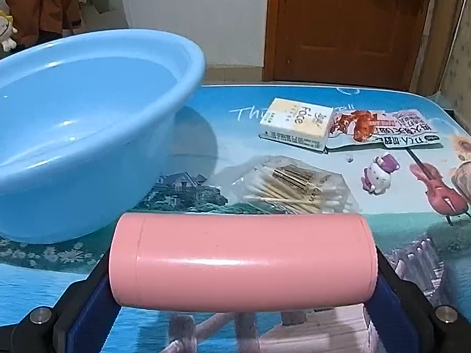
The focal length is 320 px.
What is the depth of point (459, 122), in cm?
135.0
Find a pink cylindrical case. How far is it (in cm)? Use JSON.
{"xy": [170, 261], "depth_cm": 9.1}
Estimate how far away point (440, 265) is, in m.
0.19
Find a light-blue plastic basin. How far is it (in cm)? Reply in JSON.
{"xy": [55, 140], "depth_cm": 30.1}
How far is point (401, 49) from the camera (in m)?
1.60
